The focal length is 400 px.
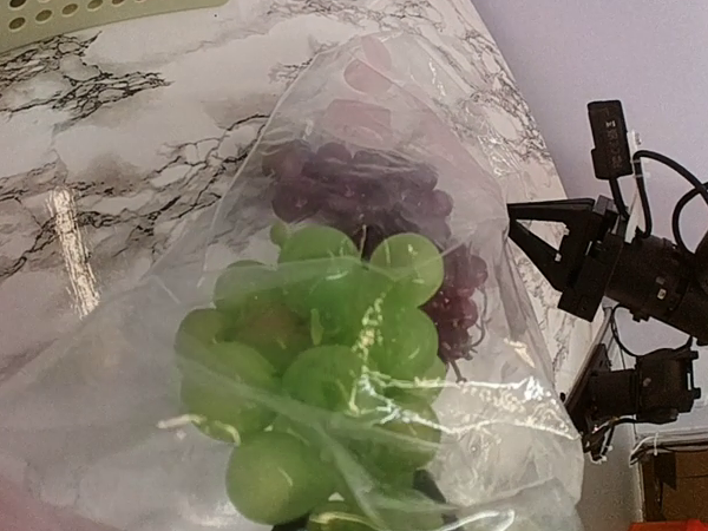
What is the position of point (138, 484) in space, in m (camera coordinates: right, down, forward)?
(-0.100, 0.100, 0.146)

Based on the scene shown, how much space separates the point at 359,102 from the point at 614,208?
8.21 inches

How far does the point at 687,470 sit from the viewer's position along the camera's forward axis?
4.443ft

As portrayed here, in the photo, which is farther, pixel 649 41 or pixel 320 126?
pixel 649 41

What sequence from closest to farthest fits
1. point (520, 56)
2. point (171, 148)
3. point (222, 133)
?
point (171, 148) → point (222, 133) → point (520, 56)

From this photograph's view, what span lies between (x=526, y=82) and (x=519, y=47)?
2.50 inches

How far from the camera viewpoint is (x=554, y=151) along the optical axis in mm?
587

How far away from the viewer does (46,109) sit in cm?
15.1

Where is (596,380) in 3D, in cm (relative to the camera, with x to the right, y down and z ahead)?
(31.5, 14.7, 43.7)

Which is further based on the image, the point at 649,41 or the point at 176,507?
the point at 649,41

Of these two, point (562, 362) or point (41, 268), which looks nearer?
point (41, 268)

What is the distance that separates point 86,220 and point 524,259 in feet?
1.313

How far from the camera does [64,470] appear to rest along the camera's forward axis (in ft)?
0.403

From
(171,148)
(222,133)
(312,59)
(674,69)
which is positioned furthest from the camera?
(674,69)

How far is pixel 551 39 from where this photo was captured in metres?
0.530

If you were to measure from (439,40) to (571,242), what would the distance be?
315mm

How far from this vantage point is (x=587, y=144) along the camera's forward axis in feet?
1.791

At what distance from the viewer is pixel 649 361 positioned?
37.6 cm

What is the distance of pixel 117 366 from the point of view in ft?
0.512

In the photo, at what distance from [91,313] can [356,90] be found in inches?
9.68

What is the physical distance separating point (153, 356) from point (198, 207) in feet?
0.260

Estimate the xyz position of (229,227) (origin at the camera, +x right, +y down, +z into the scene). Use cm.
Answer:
(-6.6, -2.0, 20.3)

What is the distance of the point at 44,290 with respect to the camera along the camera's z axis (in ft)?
0.453
